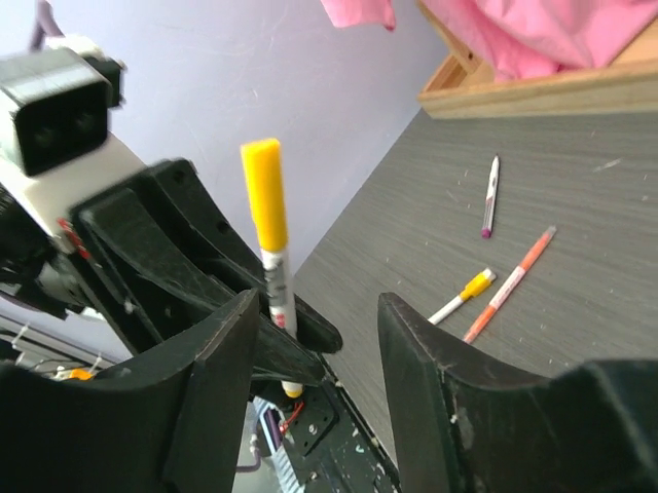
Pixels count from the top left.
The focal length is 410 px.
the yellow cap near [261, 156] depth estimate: 12.8 centimetres
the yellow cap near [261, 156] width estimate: 1.2 centimetres
